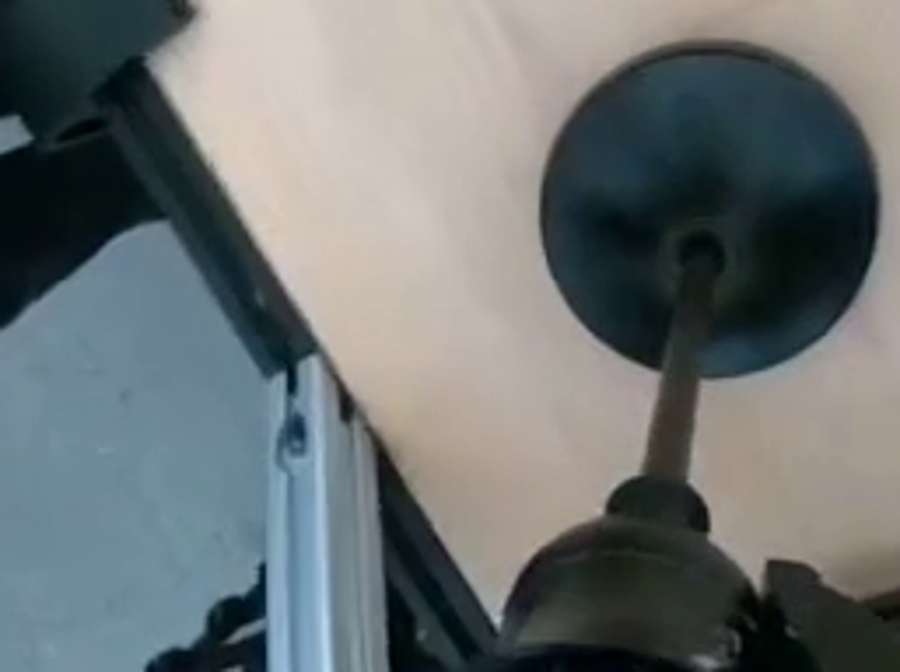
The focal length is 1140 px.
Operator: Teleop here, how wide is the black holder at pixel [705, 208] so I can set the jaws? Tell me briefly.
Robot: 68 mm or so.
